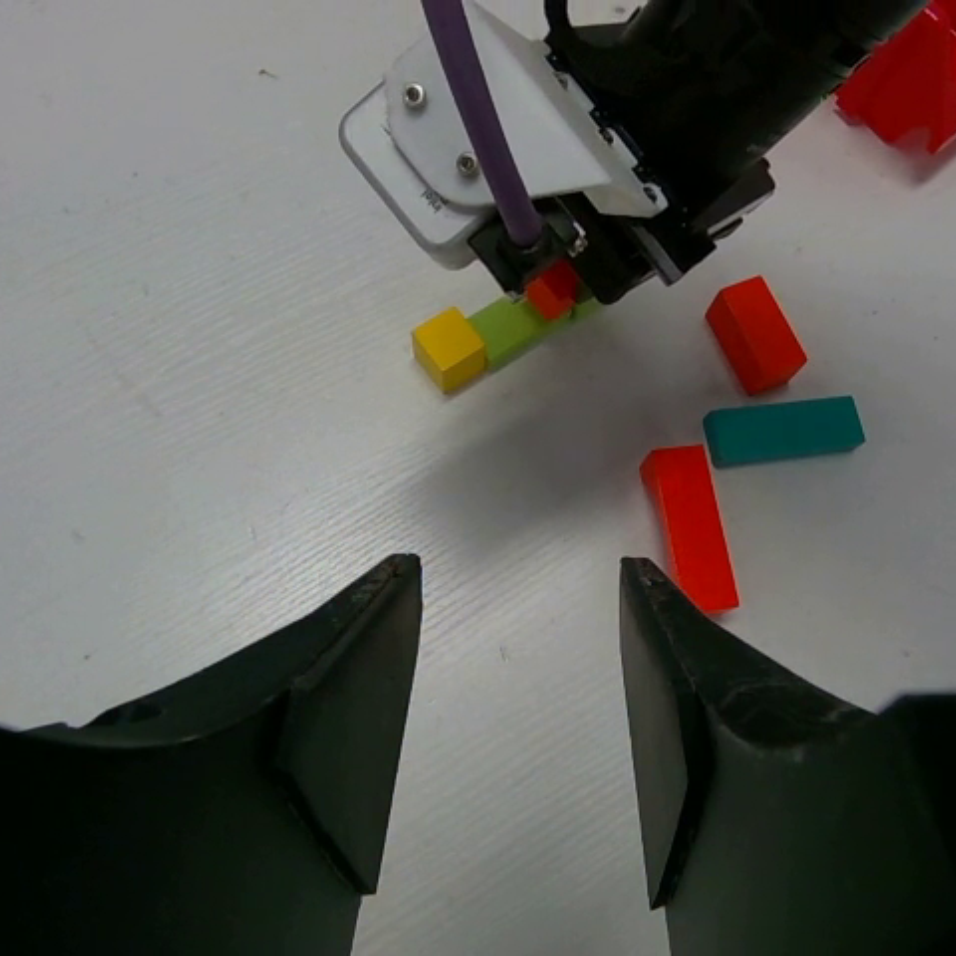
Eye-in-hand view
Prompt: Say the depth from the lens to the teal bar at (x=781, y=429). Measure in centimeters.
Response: 37.7

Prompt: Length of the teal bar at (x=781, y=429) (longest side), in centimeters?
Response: 7.9

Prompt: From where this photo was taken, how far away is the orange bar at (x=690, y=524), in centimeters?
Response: 34.4

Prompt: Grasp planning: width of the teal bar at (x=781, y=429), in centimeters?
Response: 2.8

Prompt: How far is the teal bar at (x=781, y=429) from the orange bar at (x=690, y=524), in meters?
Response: 0.075

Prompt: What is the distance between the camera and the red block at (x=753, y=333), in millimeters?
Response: 376

